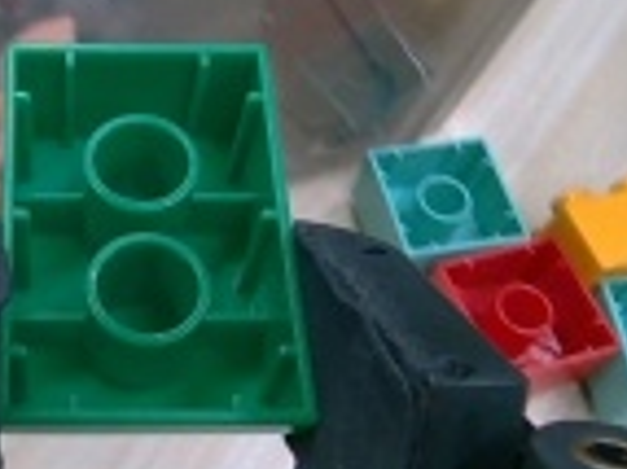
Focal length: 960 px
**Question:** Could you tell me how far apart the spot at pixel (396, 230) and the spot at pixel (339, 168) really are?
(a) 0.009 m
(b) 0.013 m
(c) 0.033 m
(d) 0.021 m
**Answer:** c

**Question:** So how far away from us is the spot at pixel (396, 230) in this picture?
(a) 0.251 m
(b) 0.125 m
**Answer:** a

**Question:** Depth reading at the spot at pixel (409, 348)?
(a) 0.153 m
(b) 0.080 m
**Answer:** b

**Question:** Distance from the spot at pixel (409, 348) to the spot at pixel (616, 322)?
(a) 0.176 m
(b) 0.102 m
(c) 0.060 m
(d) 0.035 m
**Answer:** a

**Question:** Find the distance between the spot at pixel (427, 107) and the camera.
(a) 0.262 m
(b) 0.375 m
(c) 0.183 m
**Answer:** a

